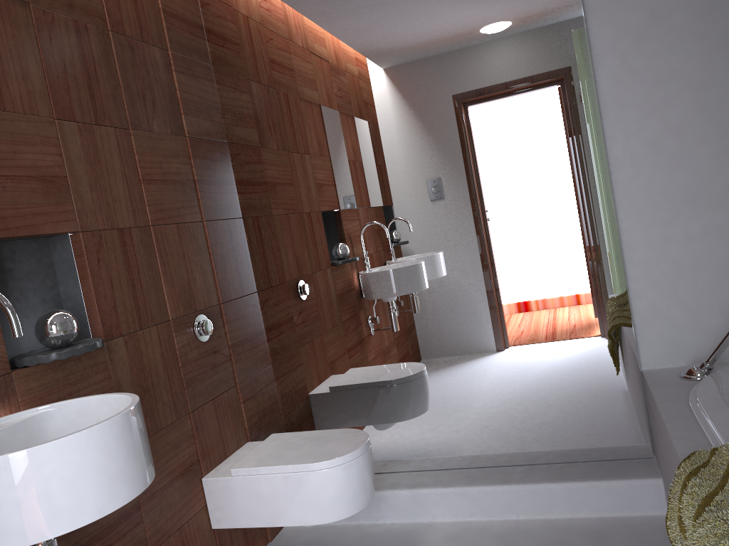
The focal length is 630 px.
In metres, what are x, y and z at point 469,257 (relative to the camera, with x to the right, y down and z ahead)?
(0.40, -0.06, 2.38)

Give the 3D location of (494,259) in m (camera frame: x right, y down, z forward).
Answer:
(0.48, -0.05, 2.35)

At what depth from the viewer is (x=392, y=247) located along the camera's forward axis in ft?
8.09

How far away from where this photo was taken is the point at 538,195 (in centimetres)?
228

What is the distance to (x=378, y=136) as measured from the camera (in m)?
2.43

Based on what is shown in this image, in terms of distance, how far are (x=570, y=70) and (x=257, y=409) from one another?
172 centimetres

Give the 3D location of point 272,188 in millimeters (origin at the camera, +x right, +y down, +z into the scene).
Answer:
(-378, -349, 2588)

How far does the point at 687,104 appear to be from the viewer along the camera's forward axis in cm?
212

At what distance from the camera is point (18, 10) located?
5.54 ft

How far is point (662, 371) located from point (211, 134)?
1.90 metres

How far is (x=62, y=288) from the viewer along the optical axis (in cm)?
182

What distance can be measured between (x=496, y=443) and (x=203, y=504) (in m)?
1.11

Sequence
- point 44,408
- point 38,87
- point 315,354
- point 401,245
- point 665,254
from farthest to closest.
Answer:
point 315,354
point 401,245
point 665,254
point 38,87
point 44,408

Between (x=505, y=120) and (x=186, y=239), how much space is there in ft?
4.01

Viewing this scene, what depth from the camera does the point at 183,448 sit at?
205 centimetres

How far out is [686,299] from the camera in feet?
7.20

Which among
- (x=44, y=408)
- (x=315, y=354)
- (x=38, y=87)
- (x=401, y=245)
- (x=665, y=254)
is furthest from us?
(x=315, y=354)

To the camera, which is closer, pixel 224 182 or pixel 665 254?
pixel 665 254

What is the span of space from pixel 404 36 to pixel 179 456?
168cm

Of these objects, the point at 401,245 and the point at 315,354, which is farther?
the point at 315,354

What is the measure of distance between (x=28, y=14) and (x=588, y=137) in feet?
5.84

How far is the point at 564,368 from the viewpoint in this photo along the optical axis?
91.6 inches

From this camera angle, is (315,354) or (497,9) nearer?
(497,9)
